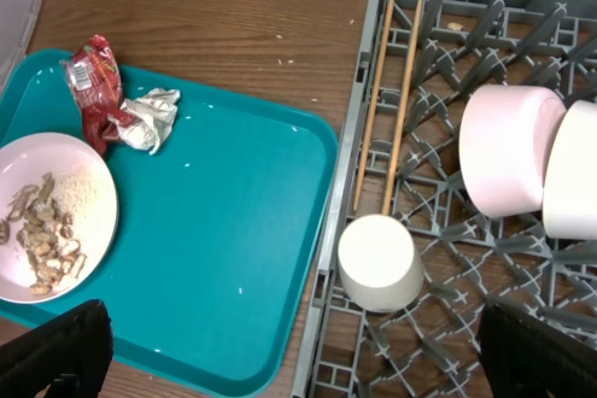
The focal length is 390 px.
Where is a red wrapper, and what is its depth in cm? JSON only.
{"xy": [94, 80], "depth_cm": 44.2}
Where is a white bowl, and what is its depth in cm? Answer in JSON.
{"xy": [42, 152], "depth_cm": 44.3}
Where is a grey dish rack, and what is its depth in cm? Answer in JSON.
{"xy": [514, 46], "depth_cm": 41.6}
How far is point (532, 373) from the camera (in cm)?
7.6
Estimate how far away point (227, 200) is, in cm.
42.7
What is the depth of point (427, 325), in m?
0.38
